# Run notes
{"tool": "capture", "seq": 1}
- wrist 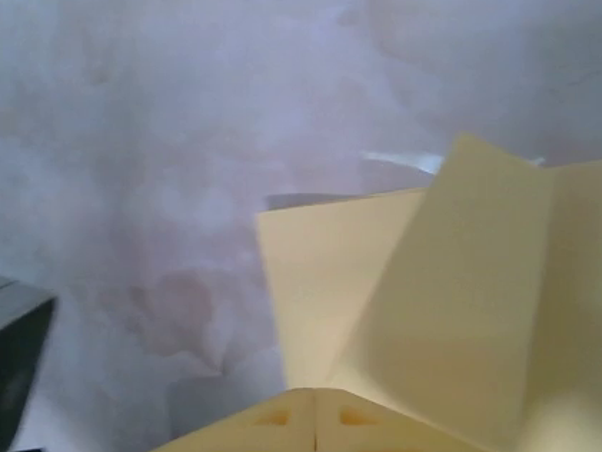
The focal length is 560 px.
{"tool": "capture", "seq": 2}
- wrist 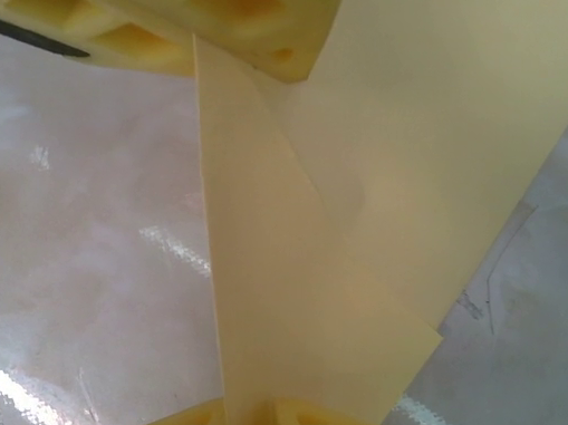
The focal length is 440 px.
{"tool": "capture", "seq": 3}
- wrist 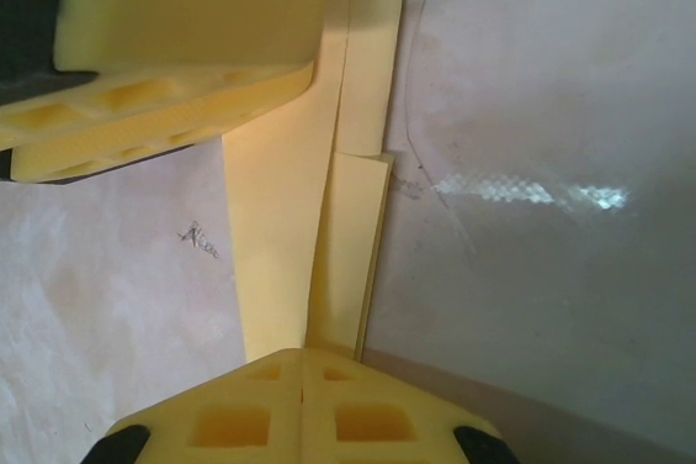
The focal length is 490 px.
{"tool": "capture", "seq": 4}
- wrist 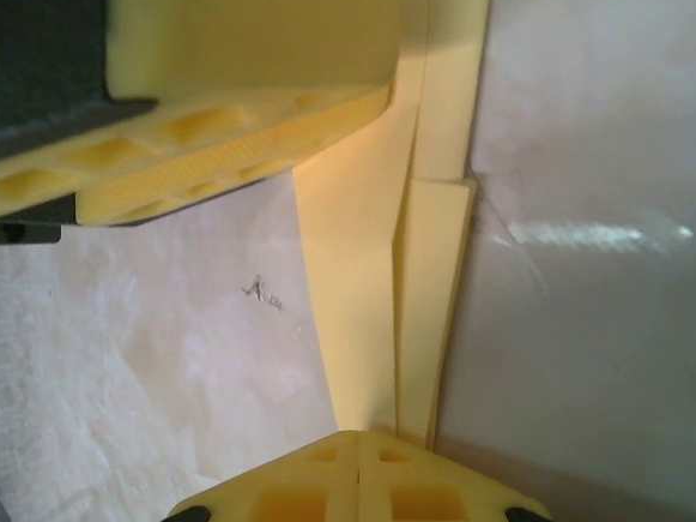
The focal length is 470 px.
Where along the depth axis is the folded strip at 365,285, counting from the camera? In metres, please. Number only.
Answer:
0.092
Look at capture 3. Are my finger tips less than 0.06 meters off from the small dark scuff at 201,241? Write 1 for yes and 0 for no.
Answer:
1
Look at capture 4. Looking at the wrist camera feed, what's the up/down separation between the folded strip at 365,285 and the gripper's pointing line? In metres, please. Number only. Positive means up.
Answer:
+0.031
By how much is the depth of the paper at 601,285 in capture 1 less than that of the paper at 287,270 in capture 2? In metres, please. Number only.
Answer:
0.024
